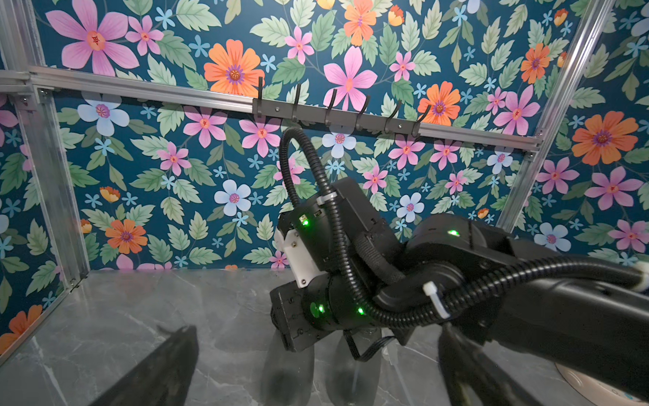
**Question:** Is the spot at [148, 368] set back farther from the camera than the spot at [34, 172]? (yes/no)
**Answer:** no

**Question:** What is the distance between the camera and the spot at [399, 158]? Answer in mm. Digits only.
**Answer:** 675

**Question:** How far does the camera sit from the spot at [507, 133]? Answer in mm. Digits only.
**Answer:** 699

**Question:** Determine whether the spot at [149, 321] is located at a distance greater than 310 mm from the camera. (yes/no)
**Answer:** yes

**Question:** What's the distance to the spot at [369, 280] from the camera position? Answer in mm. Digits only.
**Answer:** 195

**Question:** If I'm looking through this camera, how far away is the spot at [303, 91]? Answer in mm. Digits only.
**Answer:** 555

